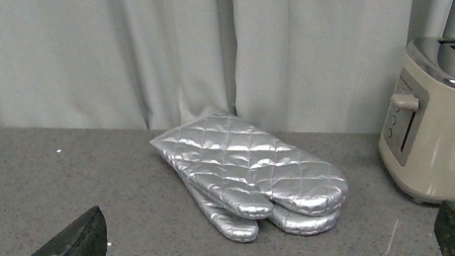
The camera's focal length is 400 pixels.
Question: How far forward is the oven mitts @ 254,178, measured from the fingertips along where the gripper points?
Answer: approximately 355mm

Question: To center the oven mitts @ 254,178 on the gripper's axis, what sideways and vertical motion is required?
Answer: 25mm to the right / 238mm down

